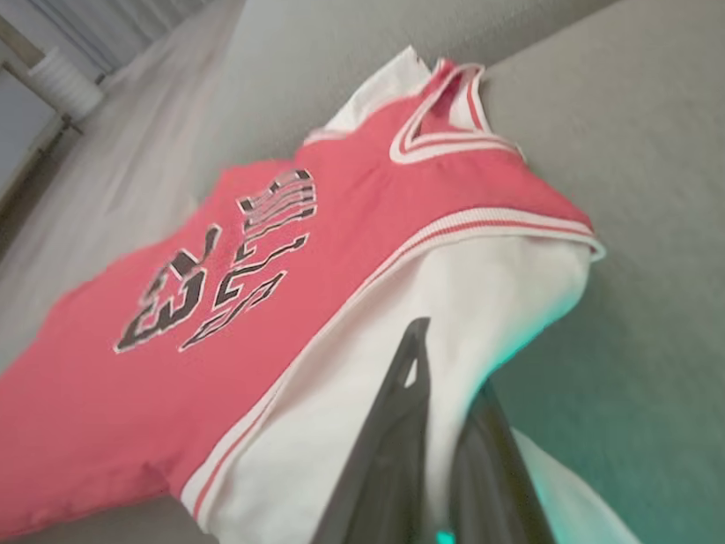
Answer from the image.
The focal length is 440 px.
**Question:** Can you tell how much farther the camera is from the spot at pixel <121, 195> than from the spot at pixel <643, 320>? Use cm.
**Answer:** Around 172.5 cm

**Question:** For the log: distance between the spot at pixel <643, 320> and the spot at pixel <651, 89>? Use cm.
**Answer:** Around 13.0 cm

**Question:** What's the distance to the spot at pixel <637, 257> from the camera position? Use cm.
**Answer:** Around 14.9 cm

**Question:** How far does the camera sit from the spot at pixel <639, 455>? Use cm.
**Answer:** Around 11.5 cm

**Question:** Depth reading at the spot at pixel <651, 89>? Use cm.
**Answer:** Around 19.6 cm

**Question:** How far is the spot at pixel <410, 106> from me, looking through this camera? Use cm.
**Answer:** Around 27.5 cm

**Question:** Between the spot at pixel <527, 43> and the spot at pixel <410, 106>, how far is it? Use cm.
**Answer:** Around 22.3 cm

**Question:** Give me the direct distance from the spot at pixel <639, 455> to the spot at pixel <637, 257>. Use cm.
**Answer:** Around 7.3 cm

